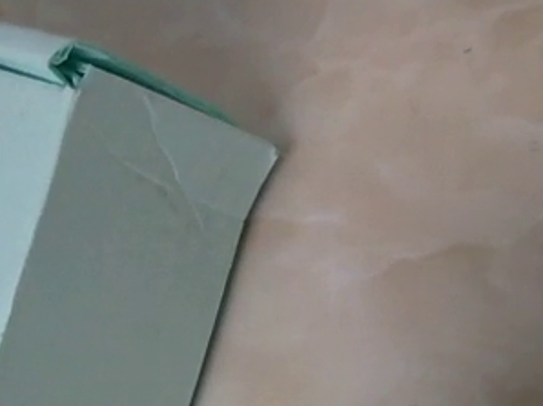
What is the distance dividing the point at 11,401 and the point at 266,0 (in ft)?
0.29

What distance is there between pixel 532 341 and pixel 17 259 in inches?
3.05

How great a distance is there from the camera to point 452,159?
0.12m

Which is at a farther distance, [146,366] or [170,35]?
[170,35]

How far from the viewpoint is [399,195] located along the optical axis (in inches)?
4.80

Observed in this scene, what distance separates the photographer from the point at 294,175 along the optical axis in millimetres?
135

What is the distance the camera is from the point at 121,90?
0.364 ft

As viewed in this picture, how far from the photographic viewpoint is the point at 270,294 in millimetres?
133

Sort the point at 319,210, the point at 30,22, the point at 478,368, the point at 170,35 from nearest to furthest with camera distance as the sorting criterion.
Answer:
the point at 478,368
the point at 319,210
the point at 170,35
the point at 30,22

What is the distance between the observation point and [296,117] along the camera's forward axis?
0.14m

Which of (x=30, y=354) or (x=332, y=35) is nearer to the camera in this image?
(x=30, y=354)

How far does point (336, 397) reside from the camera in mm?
121

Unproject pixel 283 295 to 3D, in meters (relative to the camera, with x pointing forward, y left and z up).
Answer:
(0.131, -0.002, -0.017)

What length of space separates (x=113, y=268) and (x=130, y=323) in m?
0.01

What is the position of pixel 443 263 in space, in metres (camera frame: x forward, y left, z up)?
(0.115, -0.028, -0.010)

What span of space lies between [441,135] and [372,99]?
16 millimetres

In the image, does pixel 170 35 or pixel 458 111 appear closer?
pixel 458 111

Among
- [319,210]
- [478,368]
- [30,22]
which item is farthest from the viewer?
[30,22]

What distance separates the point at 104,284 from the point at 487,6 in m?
0.08

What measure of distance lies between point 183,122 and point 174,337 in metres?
0.04

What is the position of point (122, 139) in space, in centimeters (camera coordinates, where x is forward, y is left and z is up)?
(11.3, 2.3, 1.0)

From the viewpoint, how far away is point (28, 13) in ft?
0.62

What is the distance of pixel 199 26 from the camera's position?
0.509 feet
